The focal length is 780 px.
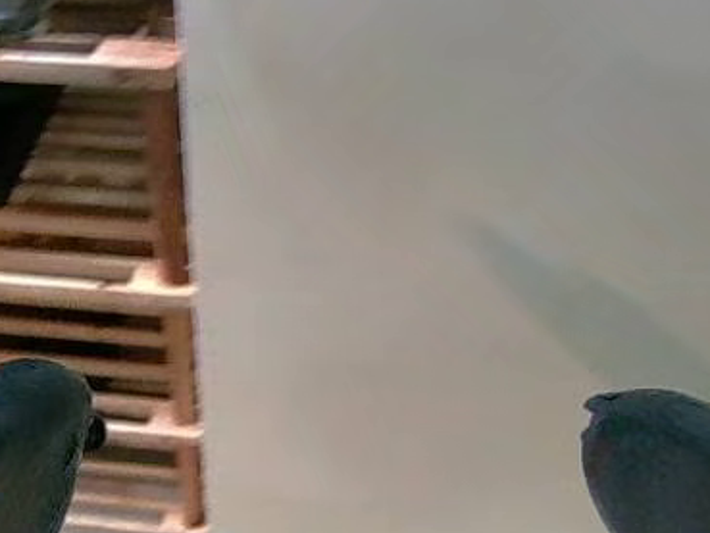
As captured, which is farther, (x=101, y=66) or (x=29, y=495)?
(x=101, y=66)

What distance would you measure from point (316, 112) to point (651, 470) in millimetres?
343

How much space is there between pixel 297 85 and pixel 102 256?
0.244 m

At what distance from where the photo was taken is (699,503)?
79mm

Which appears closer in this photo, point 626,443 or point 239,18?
point 626,443

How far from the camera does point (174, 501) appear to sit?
2.622 feet

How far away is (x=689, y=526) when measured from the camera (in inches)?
3.20

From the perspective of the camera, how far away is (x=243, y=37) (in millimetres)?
384

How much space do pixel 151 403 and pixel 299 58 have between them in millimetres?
393

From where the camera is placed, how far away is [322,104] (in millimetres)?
408

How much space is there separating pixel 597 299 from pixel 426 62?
0.661 feet

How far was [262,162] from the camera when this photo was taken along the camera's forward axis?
0.433 meters

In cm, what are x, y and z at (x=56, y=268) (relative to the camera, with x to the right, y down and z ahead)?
(-22.4, 0.1, 56.9)

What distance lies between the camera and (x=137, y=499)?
799 mm

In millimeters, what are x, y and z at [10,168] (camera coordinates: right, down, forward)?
(-275, -79, 608)

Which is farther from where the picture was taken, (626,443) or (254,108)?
(254,108)

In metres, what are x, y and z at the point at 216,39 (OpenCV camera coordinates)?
(-0.068, -0.110, 0.385)

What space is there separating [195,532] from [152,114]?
46.8cm

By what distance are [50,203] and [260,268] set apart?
0.225 metres

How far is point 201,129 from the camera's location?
42.1cm

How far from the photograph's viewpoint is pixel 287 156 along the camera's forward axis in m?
0.430
